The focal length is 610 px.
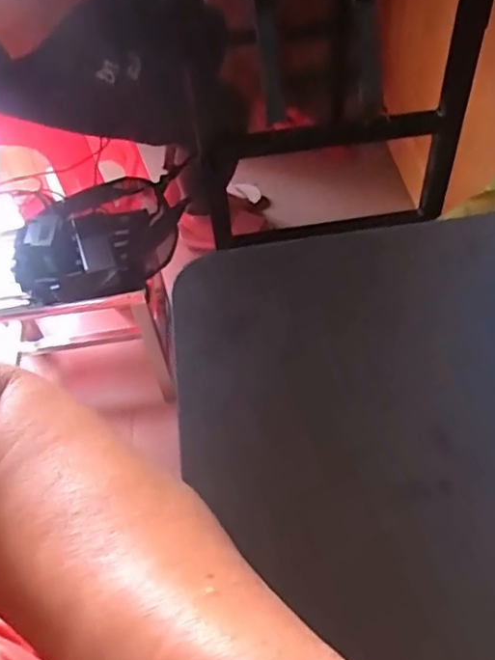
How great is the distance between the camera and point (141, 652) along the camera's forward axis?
19.5 centimetres

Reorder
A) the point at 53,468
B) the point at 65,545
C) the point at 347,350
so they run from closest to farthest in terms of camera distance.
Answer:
1. the point at 65,545
2. the point at 53,468
3. the point at 347,350

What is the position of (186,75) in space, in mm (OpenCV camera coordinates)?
(-109, -459, 1088)

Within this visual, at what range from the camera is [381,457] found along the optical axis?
54.0cm

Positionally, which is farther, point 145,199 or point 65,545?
point 145,199

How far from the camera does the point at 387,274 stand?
0.445 m

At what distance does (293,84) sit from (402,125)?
260 millimetres

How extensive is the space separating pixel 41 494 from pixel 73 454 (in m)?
0.020

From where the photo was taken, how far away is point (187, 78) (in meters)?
1.099

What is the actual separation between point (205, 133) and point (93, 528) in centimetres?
114.0

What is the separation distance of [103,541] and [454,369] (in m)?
0.372

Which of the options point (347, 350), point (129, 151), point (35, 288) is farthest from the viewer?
point (129, 151)

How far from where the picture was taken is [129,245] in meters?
1.063

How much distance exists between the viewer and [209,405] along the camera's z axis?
1.543ft

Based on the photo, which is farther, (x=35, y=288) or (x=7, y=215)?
(x=7, y=215)

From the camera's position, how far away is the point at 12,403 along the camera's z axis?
0.915 feet

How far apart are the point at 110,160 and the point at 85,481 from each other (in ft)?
4.201

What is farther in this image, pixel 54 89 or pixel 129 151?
pixel 129 151

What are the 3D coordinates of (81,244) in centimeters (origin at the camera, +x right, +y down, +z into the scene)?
(-27.7, -14.3, 102.9)

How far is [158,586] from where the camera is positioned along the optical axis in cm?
20.6

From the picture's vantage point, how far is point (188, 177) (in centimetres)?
101.8

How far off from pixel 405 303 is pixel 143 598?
0.328 metres

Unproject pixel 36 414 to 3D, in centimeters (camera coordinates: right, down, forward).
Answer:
(-9.2, 3.7, 27.4)
